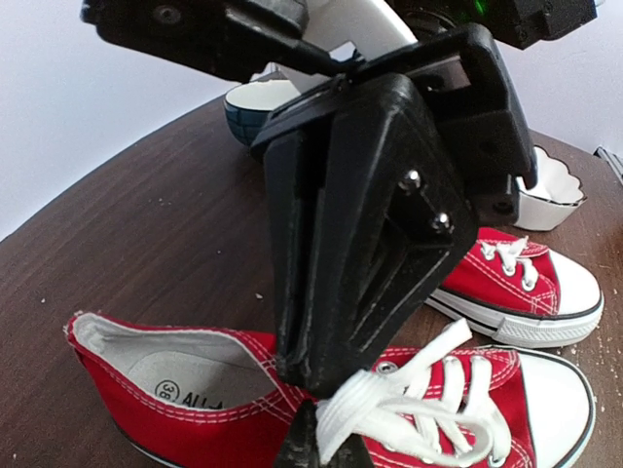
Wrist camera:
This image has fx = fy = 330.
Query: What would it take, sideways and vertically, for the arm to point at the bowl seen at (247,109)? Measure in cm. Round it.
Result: left 7, up 8
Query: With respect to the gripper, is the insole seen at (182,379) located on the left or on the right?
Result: left
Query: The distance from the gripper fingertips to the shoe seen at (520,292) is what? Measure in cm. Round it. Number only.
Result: 14
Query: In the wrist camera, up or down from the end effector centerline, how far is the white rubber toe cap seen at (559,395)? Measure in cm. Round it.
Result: down 3
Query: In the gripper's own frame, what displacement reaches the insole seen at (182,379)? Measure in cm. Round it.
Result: left 7, down 4, forward 4
